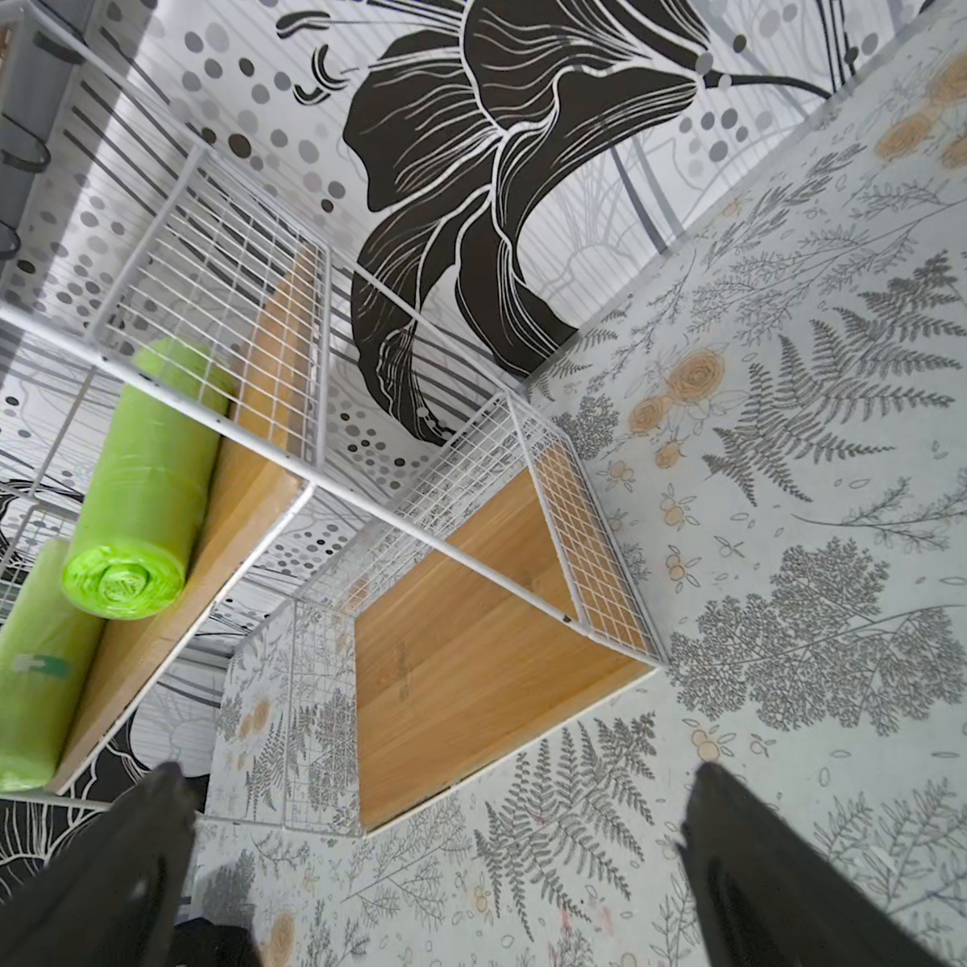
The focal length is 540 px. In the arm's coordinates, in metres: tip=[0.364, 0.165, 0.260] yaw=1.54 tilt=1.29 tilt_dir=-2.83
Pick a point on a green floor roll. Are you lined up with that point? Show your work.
Green floor roll: at (12, 723)
Going straight down, the gripper lands at: (894, 886)
Offset right in the image ≈ -0.301 m
Offset up in the image ≈ 0.066 m
Image right, in the arm's axes = (cos(yaw), sin(yaw)) = (cos(1.54), sin(1.54)) = (0.031, 1.000)
Image up, in the arm's axes = (-sin(yaw), cos(yaw)) = (-1.000, 0.031)
Move = offset right × image right + offset up × image up = -0.301 × (0.031, 1.000) + 0.066 × (-1.000, 0.031) = (-0.075, -0.299) m
New position = tip + move = (0.364, 0.165) + (-0.075, -0.299) = (0.289, -0.134) m
Length of the move = √((-0.075)² + (-0.299)²) = 0.308 m
Lined up (within 0.02 m)? 0.308 ≥ 0.02, so no
